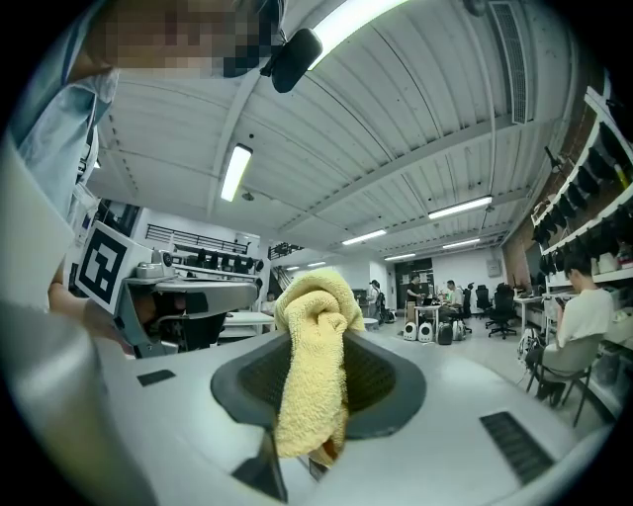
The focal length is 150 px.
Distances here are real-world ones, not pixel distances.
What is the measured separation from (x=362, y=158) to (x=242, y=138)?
5.418ft

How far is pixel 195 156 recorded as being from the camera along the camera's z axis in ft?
5.18

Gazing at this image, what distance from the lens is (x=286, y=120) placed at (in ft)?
4.40

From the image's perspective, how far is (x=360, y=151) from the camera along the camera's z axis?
5.846ft

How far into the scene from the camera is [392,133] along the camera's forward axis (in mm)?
1460

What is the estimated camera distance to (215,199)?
2615 mm

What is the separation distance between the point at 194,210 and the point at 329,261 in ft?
14.05

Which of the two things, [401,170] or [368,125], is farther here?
[401,170]

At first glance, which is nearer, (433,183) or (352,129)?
(352,129)

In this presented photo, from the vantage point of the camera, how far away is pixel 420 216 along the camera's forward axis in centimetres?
330.4

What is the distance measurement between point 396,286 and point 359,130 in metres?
4.95

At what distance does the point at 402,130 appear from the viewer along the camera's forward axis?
1.39 meters

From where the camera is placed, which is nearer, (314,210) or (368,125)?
(368,125)

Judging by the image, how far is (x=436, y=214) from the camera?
2421mm

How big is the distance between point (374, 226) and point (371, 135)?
263.3 centimetres

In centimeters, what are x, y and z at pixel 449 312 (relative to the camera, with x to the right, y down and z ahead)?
(325.6, 144.5, 293.6)

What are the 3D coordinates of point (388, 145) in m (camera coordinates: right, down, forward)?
(0.911, -1.481, 1.642)

